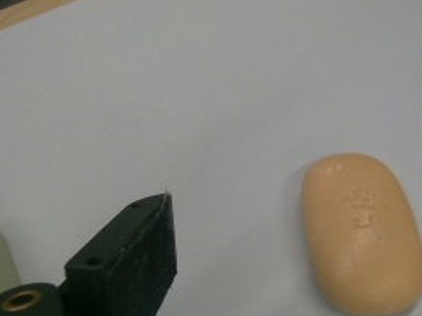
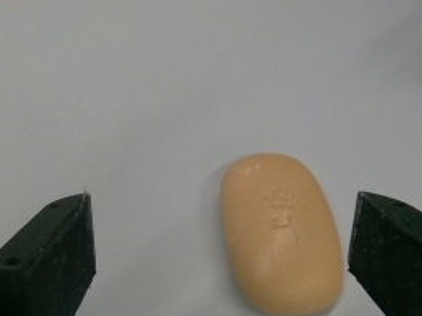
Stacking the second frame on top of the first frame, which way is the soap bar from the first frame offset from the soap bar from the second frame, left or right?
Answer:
right
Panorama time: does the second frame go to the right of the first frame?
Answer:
yes
